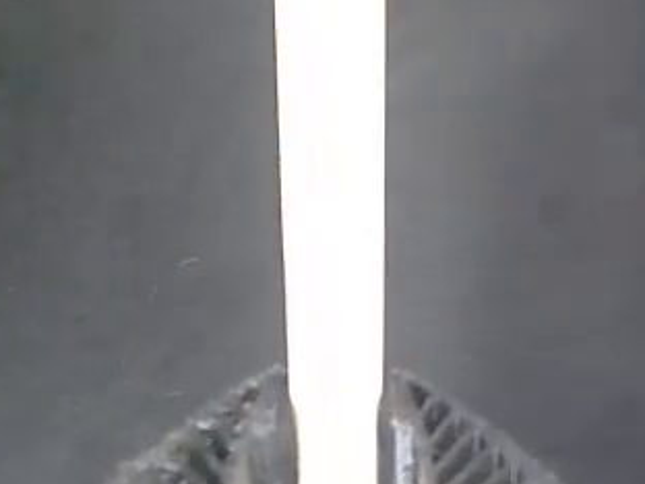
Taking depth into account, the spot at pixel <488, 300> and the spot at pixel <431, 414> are 75mm apart.
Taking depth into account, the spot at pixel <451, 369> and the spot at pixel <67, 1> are 103mm apart.
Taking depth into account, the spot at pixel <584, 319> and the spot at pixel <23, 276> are 113mm apart.
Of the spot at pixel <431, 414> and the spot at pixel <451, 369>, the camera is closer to the spot at pixel <431, 414>.
